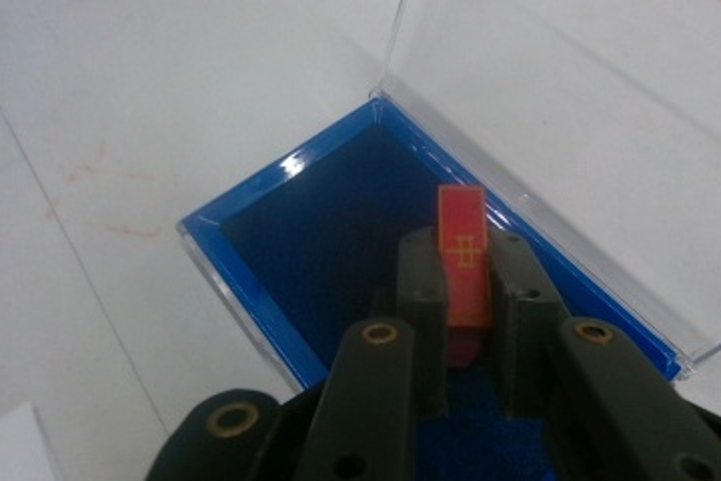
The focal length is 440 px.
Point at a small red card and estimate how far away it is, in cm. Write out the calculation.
Pixel: (463, 257)
Endpoints: (460, 184), (469, 364)
Size in pixels = √((469 - 460)² + (364 - 184)²) = 180 px
Actual size ≈ 4.2 cm
Distance from the camera = focal length × actual size / size in pixels = 440 × 4.2 / 180 = 10.3 cm
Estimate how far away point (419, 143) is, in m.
0.15
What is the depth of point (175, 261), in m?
0.15
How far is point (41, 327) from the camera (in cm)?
13.8
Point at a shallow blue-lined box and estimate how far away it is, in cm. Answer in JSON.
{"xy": [297, 241], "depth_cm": 13.5}
